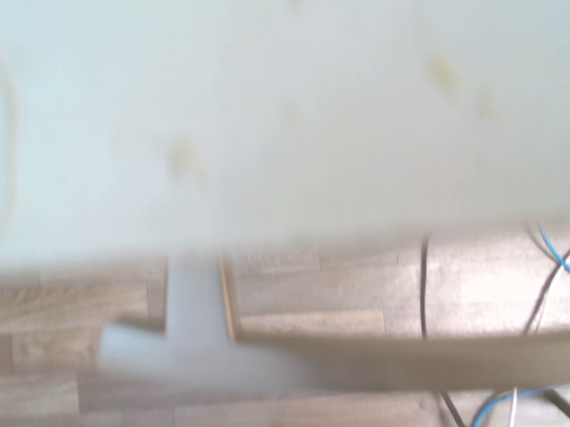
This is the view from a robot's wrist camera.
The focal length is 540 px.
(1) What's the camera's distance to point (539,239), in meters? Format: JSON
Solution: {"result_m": 0.838}
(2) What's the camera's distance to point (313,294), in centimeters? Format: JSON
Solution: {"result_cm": 84.0}
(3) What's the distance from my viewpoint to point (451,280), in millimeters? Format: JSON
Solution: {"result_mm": 839}
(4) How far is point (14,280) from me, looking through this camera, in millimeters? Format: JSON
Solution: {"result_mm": 847}
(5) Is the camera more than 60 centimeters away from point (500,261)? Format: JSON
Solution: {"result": true}
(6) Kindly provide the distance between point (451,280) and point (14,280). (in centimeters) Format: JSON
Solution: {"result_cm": 67.7}
